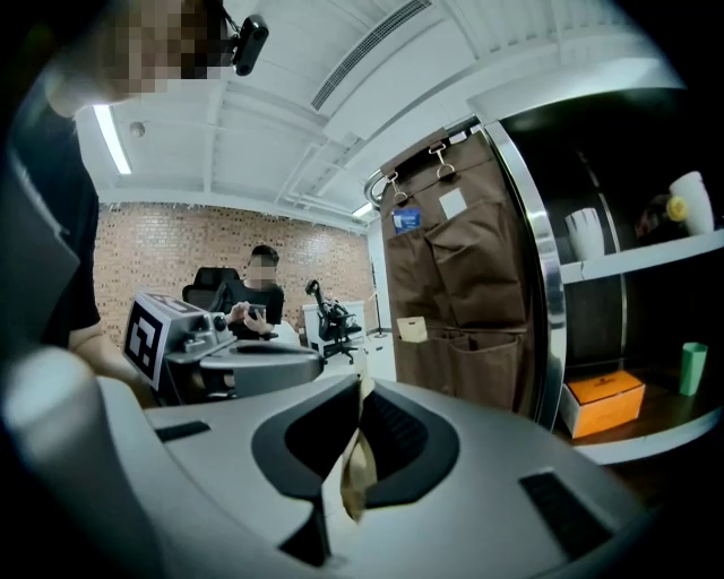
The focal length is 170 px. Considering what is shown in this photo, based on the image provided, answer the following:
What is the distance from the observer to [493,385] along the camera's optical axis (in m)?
0.194

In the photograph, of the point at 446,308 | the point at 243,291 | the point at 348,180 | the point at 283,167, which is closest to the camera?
the point at 446,308

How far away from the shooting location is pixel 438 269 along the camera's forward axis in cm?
25.2

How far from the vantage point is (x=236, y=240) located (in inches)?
88.54

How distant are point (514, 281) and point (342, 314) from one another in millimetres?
2077

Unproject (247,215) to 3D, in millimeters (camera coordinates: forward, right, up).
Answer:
(2362, -1871, 1179)

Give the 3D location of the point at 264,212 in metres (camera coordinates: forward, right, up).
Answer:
(2.499, -1.636, 1.267)

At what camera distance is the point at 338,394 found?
0.275 ft

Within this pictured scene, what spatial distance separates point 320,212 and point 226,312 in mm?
2762

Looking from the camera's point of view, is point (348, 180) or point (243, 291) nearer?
point (243, 291)

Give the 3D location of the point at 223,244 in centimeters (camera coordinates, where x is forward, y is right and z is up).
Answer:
(211.5, -207.7, 64.3)

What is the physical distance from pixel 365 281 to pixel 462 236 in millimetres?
3581

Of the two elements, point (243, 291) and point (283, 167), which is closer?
point (243, 291)

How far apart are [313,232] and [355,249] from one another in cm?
100.5

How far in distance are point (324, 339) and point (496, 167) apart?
2.279m

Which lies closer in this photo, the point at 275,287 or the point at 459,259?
the point at 459,259

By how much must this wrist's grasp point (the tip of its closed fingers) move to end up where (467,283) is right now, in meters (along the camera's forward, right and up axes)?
(0.116, 0.158, 0.059)

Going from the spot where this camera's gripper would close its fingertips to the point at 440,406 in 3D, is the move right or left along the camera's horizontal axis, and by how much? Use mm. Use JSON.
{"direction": "right", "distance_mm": 42}

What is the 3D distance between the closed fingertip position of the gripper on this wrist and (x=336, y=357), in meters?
2.447

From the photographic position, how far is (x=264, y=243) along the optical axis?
252.3 centimetres

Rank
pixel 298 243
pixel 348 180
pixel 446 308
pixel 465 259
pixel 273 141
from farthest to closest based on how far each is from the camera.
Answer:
pixel 298 243
pixel 348 180
pixel 273 141
pixel 446 308
pixel 465 259

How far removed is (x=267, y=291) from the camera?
1050mm

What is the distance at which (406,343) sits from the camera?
304mm

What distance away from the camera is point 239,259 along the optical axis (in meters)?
2.258

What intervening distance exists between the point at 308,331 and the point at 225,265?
5.446ft

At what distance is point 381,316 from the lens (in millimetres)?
3498

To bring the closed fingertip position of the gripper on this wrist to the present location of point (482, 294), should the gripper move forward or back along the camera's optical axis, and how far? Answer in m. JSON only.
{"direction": "forward", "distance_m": 0.108}
